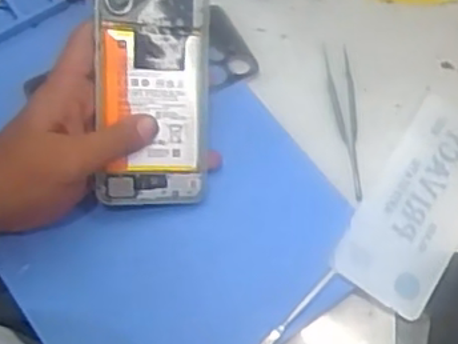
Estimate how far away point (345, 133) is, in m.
0.561
